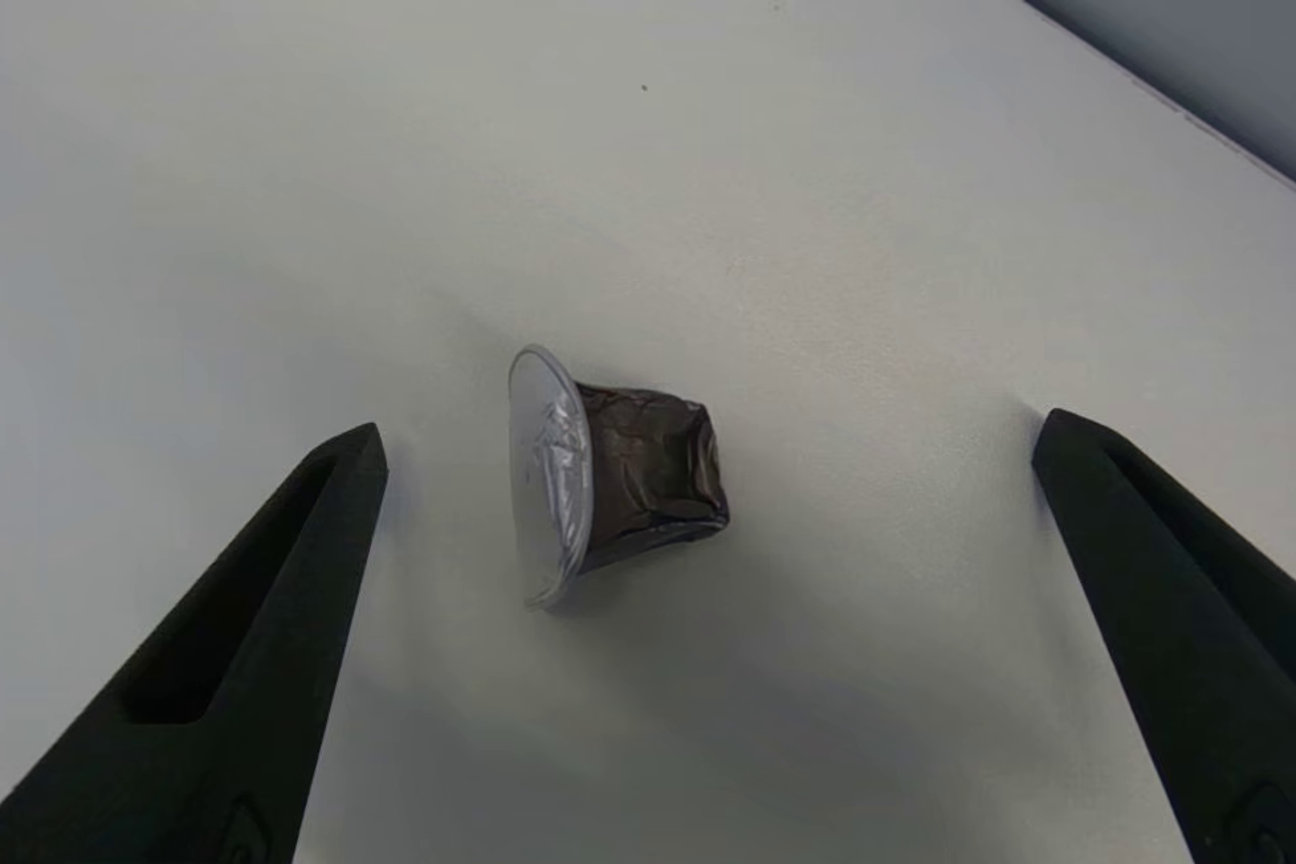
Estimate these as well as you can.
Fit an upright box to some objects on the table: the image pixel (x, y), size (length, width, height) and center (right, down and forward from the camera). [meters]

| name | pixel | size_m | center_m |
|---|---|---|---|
| brown coffee capsule | [602, 476] | [0.034, 0.029, 0.021] | [-0.005, 0.004, 0.120] |

